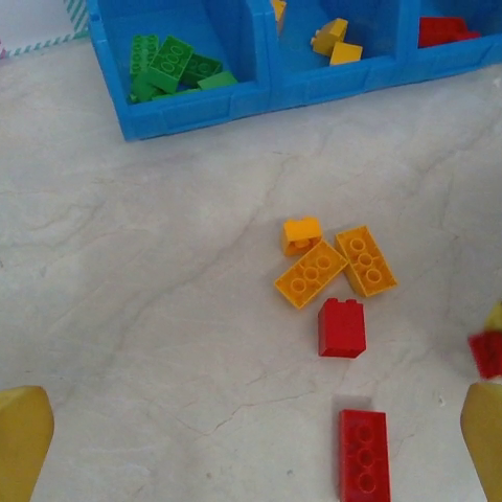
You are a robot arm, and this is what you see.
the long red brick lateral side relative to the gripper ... right
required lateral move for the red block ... right
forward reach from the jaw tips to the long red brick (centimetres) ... 13
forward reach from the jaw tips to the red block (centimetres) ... 20
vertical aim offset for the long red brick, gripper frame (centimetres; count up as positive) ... -19
